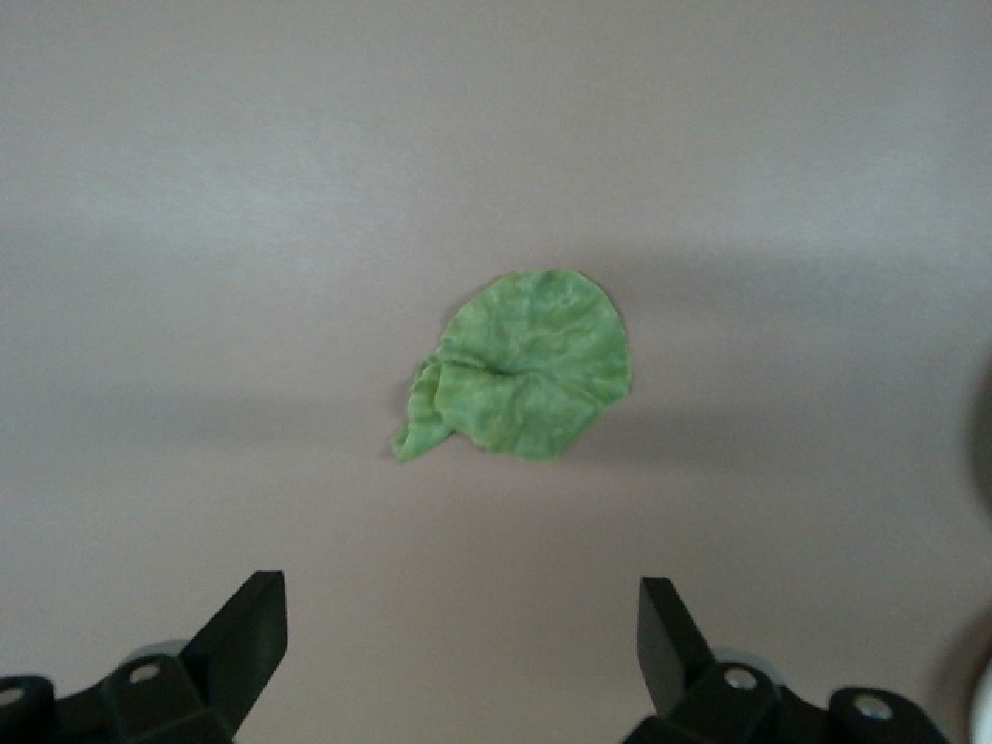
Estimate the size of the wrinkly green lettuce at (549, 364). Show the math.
True span ≈ 12.0 cm
Opposite edges: (421, 366), (630, 364)
Span in the image = sqrt((630 - 421)^2 + (366 - 364)^2) = 209 px
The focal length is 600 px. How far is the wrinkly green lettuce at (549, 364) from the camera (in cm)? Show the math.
Distance from the camera = focal length * true span / span in the image = 600 * 12.0 / 209 = 34.4 cm
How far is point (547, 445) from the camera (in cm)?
35.5
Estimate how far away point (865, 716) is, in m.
0.09
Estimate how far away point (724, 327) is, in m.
0.35
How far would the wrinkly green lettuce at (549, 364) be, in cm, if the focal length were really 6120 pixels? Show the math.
Distance from the camera = focal length * true span / span in the image = 6120 * 12.0 / 209 = 351.4 cm
